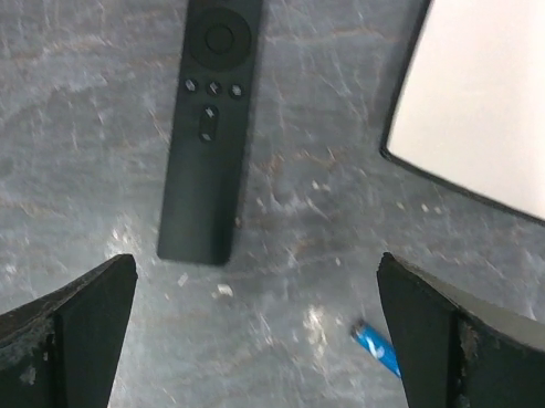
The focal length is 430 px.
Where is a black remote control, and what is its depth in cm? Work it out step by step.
Location: (210, 124)
Edges: (175, 113), (247, 123)
Size in the image = sqrt((247 - 175)^2 + (123 - 113)^2) = 73 px
Physical size: about 3.7 cm
Depth = focal length * physical size / size in the image = 430 * 3.7 / 73 = 21.8 cm
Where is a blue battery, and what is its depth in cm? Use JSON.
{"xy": [365, 334], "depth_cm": 22.7}
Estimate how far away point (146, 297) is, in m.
0.23
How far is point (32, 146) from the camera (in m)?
0.23
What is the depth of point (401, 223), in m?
0.23
